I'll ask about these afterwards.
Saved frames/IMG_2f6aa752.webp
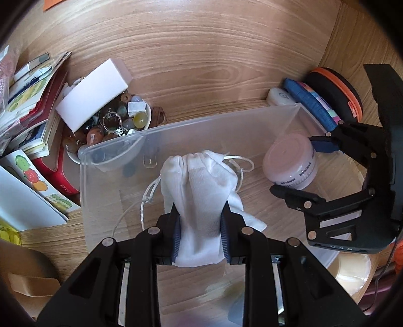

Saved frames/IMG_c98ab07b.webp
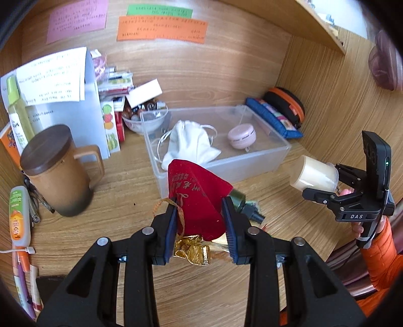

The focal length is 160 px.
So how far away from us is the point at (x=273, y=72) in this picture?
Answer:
439 millimeters.
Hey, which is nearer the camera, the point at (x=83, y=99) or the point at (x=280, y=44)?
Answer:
The point at (x=83, y=99).
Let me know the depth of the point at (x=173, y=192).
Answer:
118 millimeters.
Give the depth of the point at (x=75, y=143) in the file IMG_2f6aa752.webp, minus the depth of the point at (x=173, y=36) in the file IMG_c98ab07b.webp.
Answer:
-145 millimeters.
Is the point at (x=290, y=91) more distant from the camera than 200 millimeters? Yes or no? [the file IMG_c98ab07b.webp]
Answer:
Yes.
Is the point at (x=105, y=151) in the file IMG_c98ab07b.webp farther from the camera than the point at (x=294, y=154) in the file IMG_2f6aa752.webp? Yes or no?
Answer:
Yes.
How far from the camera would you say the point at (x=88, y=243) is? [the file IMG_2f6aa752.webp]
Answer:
64 millimeters.
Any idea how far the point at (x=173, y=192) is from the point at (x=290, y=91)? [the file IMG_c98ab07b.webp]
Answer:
530 millimeters.
